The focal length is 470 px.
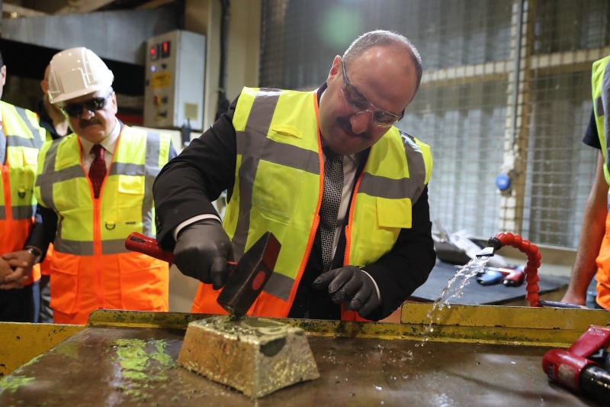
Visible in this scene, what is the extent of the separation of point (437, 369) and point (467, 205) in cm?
201

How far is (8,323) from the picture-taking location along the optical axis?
0.98m

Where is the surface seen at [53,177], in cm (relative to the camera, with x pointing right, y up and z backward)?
(-96, 10, -180)

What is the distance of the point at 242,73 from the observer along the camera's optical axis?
397 cm

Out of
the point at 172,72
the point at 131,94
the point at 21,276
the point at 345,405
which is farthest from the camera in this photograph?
the point at 131,94

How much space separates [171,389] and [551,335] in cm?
86

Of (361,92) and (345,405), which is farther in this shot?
(361,92)

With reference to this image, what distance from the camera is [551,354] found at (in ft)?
2.95

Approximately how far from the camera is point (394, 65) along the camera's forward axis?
1.16 meters

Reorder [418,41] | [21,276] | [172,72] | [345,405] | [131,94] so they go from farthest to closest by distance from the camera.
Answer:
[131,94] > [172,72] > [418,41] > [21,276] > [345,405]

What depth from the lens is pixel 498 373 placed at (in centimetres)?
94

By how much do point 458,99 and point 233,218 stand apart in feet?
6.51

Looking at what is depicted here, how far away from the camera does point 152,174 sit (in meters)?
1.89

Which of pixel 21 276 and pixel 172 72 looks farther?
pixel 172 72

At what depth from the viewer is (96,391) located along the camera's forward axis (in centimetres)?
76

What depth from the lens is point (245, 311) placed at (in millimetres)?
934

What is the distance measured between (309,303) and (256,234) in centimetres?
23

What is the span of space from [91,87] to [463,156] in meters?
2.02

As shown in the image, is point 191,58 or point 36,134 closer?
point 36,134

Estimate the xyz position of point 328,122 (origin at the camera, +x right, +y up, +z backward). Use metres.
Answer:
(0.06, 0.21, -1.23)

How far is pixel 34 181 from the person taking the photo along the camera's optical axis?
1.93m

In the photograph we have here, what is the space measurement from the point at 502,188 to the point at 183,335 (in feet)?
6.72

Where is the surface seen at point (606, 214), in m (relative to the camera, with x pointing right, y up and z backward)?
(1.00, -0.04, -1.57)
